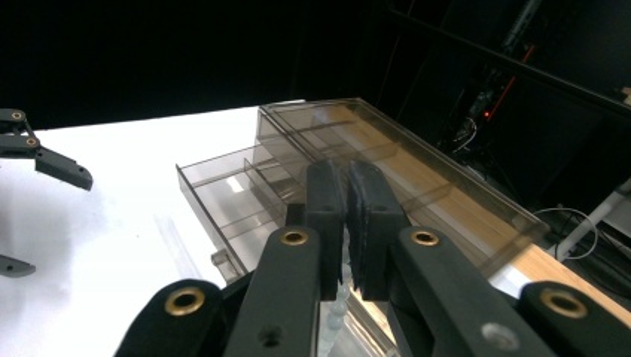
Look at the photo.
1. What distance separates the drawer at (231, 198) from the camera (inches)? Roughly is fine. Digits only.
14
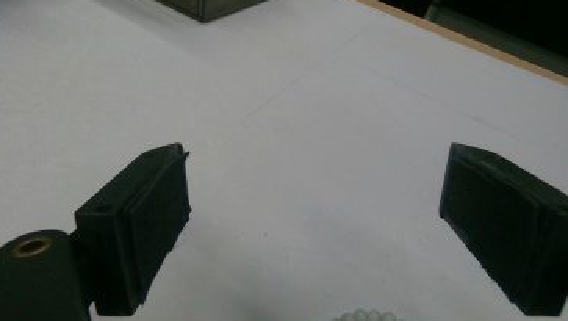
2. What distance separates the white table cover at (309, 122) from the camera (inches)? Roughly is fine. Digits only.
9
